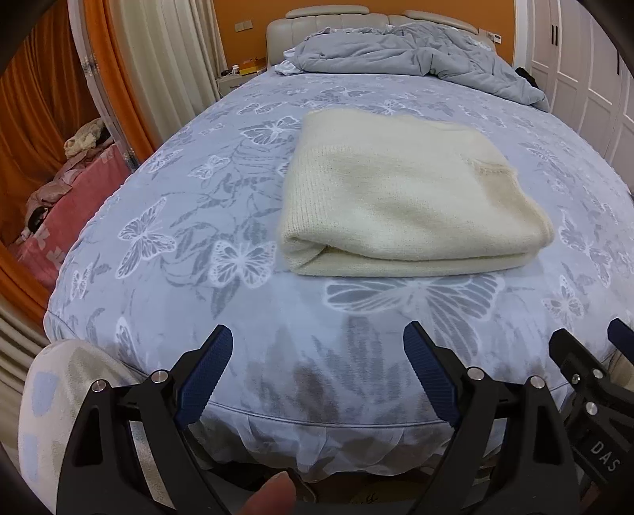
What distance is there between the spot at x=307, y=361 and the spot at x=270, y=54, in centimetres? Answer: 201.7
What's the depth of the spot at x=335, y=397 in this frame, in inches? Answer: 5.6
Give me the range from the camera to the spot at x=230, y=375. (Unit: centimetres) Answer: 15.5
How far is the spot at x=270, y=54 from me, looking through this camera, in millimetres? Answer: 1341
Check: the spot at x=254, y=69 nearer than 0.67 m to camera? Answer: no
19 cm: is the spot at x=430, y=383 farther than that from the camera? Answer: no
